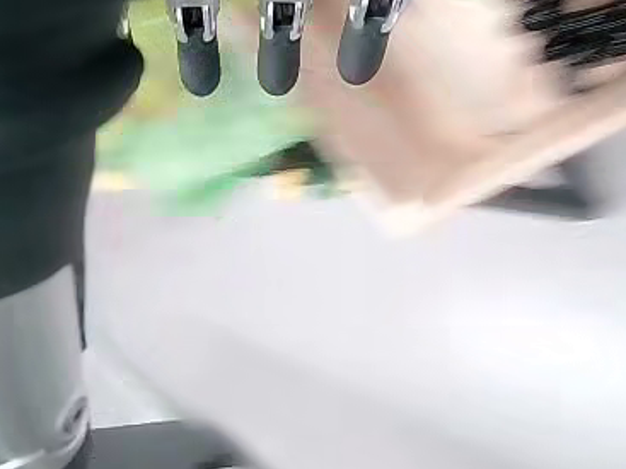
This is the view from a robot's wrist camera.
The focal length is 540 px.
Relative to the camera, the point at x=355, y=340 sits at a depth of 103.7 centimetres.
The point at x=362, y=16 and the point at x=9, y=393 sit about 13.1 centimetres from each other.
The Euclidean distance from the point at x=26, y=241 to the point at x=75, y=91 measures 2.1 centimetres.
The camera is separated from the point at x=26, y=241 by 6.2 centimetres.
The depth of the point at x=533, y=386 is 81.5 centimetres.
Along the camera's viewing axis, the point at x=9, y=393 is 7.2 centimetres out.
